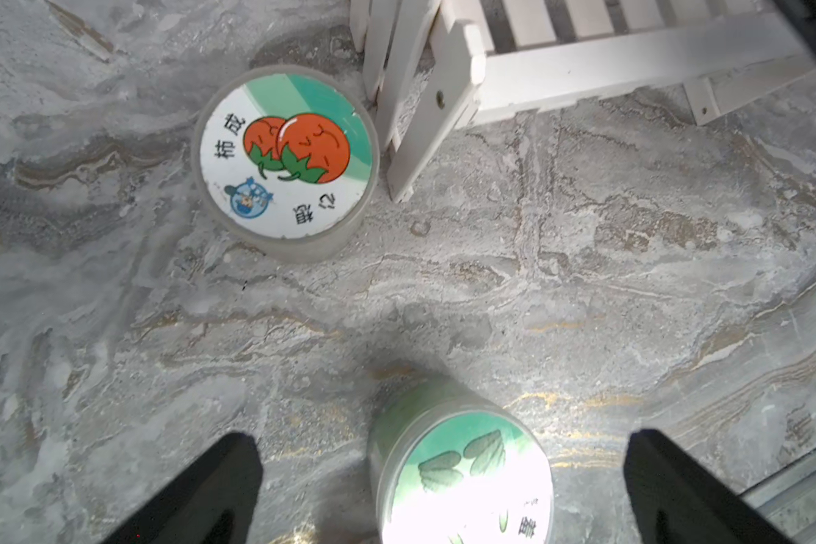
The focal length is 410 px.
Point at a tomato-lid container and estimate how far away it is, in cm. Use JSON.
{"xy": [287, 151], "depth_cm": 18.9}
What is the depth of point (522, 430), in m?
0.195
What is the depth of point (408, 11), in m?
0.171
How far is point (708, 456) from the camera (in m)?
0.313
